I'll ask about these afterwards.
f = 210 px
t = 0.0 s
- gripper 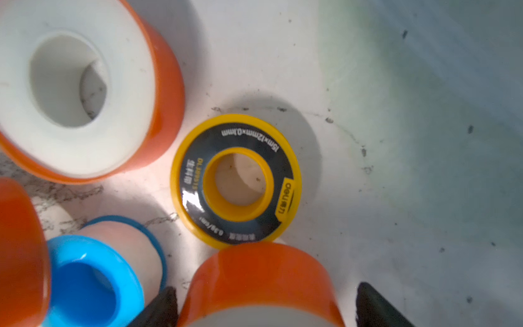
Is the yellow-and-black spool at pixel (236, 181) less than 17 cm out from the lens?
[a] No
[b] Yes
b
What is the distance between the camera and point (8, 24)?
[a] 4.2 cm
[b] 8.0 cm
b
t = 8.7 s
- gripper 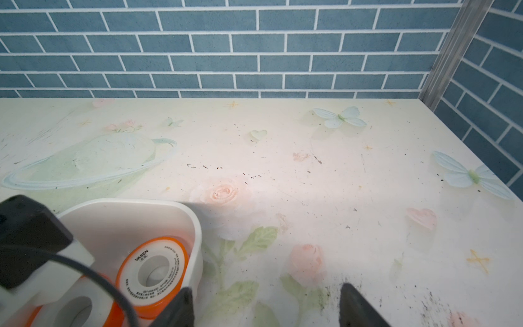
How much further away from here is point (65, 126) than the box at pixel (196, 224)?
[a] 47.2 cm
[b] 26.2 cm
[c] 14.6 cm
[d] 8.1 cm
b
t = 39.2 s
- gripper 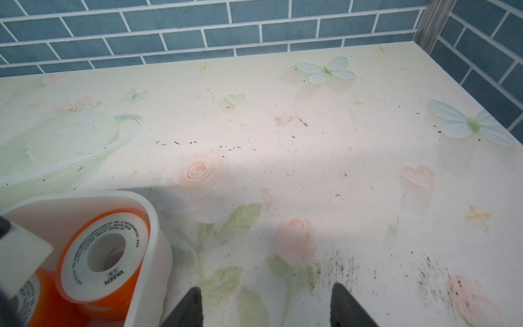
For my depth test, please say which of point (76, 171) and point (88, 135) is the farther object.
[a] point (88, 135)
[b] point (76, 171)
a
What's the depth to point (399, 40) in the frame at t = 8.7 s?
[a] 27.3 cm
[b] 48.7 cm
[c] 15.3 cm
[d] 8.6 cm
b
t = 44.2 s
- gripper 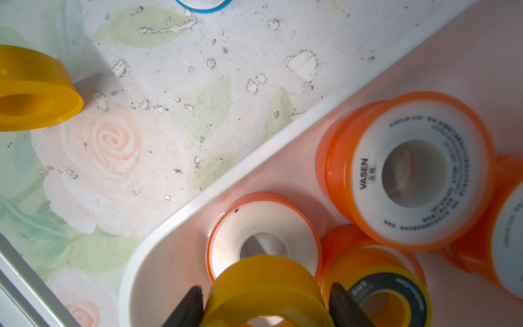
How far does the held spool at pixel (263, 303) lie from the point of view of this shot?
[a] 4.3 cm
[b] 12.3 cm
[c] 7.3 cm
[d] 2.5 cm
c
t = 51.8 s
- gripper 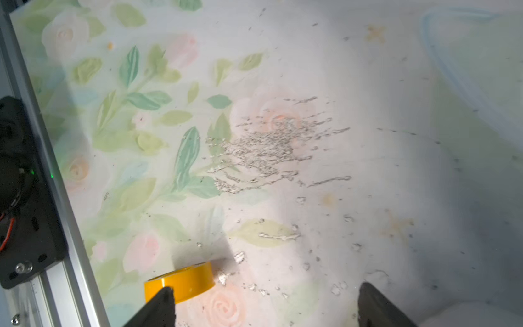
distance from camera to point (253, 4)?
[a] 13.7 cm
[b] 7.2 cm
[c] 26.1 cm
c
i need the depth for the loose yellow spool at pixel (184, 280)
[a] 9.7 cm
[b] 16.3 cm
b
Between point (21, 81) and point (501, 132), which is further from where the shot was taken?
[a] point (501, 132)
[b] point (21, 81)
b
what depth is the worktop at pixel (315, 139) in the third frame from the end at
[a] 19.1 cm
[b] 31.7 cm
b
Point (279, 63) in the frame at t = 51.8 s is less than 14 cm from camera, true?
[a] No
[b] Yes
a
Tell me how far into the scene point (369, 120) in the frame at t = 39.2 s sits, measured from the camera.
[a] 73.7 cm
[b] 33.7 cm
b
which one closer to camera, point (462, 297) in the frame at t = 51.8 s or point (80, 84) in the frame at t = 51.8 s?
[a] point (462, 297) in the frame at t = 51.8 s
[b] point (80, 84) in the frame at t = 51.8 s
a
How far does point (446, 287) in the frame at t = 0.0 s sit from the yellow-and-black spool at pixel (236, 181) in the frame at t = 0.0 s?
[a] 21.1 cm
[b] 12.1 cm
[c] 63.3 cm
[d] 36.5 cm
b
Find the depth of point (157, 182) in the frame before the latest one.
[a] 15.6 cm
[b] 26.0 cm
a
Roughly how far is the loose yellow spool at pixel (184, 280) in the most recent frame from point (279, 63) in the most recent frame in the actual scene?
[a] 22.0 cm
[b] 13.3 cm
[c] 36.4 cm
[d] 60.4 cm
a
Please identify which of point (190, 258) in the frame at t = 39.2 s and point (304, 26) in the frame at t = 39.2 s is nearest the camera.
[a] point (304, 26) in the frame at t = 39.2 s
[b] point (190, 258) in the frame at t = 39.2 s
b
